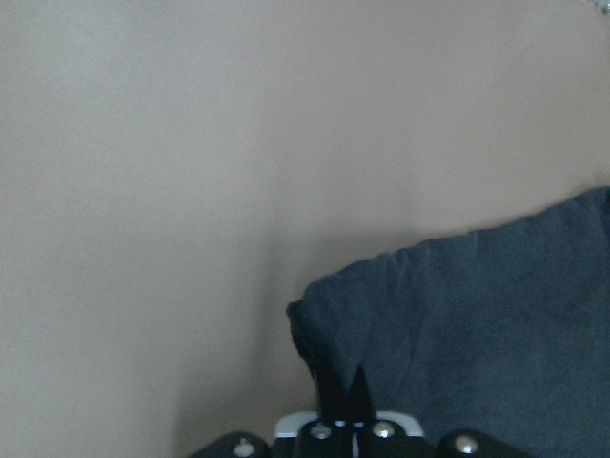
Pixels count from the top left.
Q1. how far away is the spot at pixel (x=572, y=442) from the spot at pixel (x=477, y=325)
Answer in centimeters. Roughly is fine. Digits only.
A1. 7

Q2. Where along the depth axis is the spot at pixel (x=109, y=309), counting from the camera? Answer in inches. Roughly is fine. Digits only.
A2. 7

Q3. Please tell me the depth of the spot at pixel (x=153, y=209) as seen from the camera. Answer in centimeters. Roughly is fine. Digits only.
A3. 19

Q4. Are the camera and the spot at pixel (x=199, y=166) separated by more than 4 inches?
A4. yes

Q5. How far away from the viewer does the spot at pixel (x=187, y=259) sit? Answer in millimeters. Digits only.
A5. 193

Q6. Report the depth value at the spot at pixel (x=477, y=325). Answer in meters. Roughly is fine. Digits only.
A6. 0.22

